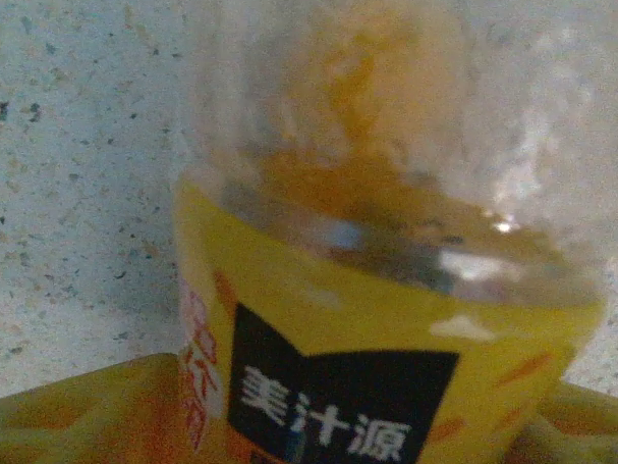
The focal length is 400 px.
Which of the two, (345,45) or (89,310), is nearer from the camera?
(345,45)

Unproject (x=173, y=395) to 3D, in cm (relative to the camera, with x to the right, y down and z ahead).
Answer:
(-2.8, 3.4, 8.3)

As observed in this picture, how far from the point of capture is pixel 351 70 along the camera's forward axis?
82 mm

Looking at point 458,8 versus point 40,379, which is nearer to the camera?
point 458,8

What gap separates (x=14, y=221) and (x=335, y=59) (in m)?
0.09

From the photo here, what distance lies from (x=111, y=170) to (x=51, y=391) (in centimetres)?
4.8

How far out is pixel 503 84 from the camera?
0.09 metres

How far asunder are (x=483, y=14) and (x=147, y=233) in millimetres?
91

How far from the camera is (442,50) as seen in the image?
0.279 ft

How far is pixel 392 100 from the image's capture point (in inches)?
3.34

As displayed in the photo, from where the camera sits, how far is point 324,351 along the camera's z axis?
0.159 ft

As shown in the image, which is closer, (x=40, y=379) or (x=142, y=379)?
(x=142, y=379)

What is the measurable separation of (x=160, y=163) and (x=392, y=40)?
0.191 feet

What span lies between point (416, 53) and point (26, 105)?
86 mm

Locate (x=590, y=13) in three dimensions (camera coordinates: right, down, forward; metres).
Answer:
(0.060, -0.047, 0.084)

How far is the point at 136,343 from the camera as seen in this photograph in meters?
0.11

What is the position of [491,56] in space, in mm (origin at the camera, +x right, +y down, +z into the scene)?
(40, -38, 86)

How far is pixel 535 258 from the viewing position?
0.323 ft

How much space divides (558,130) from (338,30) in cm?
5.6

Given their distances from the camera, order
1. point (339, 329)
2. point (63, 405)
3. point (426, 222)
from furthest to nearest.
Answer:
point (426, 222)
point (63, 405)
point (339, 329)

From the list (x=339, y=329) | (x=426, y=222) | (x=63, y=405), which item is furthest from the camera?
(x=426, y=222)

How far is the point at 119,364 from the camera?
0.267 feet

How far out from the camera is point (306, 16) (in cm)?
8.2
